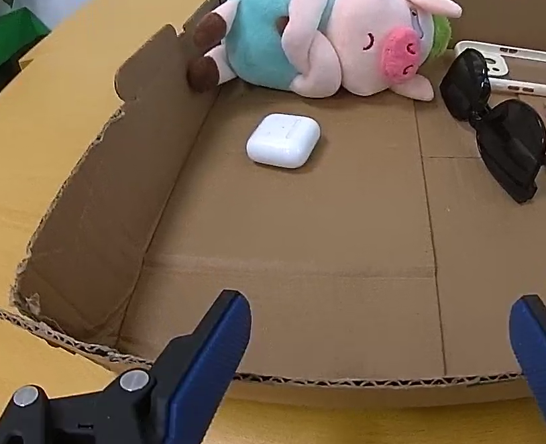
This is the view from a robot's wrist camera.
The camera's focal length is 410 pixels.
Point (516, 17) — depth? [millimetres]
around 312 millimetres
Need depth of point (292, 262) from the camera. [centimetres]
around 23.4 centimetres
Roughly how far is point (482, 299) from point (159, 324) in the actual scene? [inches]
around 7.0 inches
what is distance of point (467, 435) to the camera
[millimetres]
around 157 millimetres
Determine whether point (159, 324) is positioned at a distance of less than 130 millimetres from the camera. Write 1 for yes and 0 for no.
0
